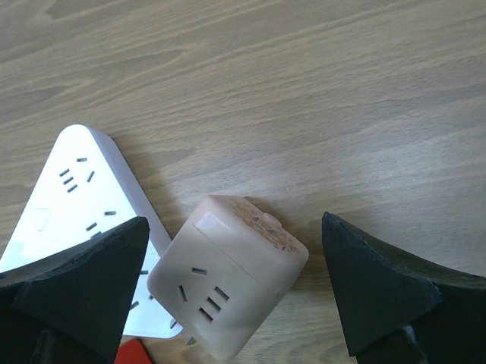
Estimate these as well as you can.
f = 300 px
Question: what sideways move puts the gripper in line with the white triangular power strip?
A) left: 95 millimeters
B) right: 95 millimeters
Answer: A) left: 95 millimeters

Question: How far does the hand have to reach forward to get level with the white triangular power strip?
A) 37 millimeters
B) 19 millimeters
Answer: A) 37 millimeters

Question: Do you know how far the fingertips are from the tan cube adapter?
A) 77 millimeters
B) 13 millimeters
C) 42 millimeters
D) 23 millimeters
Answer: D) 23 millimeters

